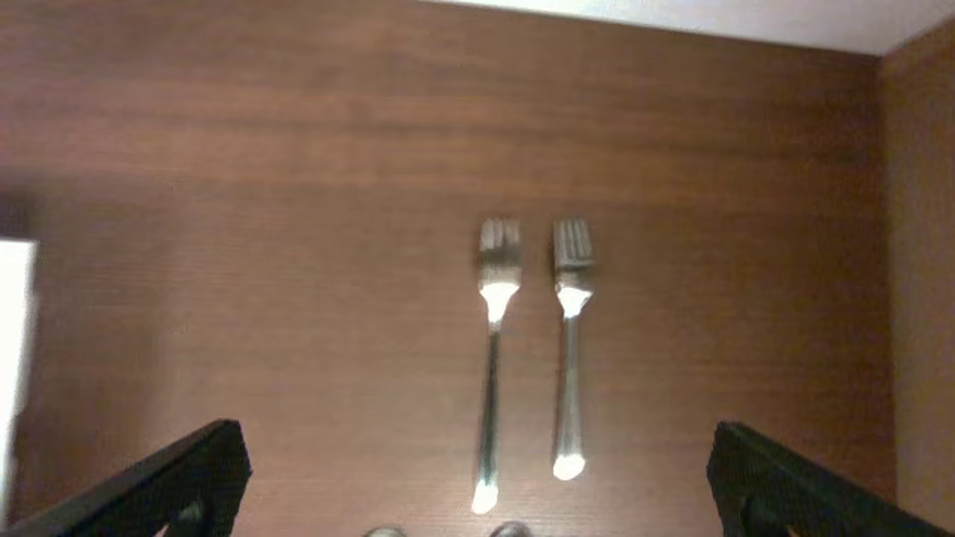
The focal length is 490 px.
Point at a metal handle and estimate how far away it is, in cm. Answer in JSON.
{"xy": [569, 454], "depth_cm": 35.1}
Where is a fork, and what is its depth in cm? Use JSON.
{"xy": [499, 230], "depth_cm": 35.6}
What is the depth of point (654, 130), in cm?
38.3
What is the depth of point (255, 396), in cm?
32.3
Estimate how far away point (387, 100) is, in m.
0.353
